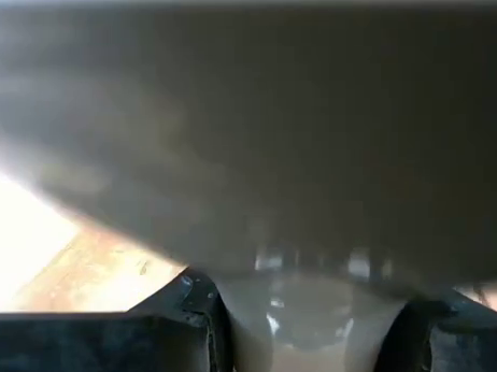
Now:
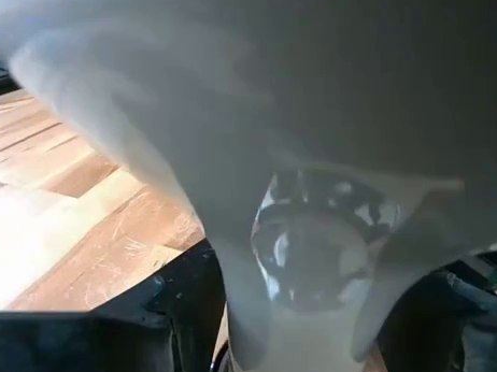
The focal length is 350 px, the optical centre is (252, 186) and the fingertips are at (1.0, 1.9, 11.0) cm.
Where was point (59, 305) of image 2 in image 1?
[47, 305]
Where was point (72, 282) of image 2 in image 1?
[58, 282]
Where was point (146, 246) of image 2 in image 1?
[131, 246]
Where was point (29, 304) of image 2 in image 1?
[21, 303]
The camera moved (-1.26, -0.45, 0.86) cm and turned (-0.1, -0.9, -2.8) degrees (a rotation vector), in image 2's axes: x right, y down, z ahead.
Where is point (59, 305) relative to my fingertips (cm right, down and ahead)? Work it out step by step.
In image 1: (47, 305)
Lens distortion: small, but there's too little parallax to triangulate reliably
Depth by eye ≈ 21.5 cm
Right of the camera ≈ -12.0 cm
Down from the camera ≈ 7.4 cm
From the fingertips = (right, down, depth) − fingertips = (-12.0, 7.4, 21.5) − (1.0, 1.9, 11.0) = (-13.0, 5.5, 10.5) cm
Between the fingers? no
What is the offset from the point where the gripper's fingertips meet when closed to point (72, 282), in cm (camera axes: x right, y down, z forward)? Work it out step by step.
In image 1: (58, 282)
Lens distortion: small, but there's too little parallax to triangulate reliably
Depth by eye ≈ 23.0 cm
Right of the camera ≈ -12.0 cm
Down from the camera ≈ 6.4 cm
From the fingertips = (right, down, depth) − fingertips = (-12.0, 6.4, 23.0) − (1.0, 1.9, 11.0) = (-13.0, 4.5, 12.0) cm
Between the fingers? no
